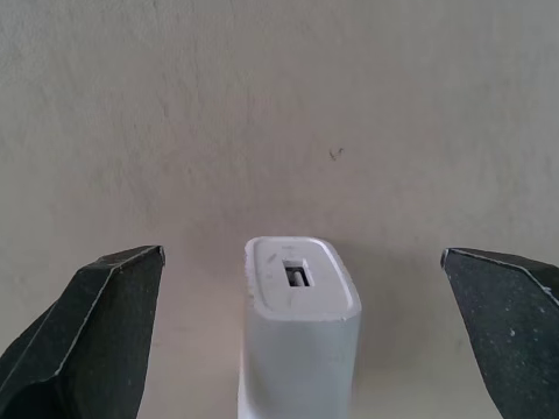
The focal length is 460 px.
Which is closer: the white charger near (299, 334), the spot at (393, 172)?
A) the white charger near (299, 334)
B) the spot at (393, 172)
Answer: A
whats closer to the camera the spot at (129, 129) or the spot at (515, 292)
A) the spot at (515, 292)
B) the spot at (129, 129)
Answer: A
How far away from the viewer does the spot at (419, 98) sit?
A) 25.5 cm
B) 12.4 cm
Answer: B
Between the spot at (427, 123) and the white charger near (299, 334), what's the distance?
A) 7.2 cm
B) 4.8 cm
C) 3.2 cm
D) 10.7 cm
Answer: A
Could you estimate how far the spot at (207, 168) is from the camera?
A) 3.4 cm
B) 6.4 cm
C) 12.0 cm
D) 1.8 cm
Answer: C
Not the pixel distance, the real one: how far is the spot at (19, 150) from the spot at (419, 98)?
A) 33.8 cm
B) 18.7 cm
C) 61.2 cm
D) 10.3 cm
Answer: D
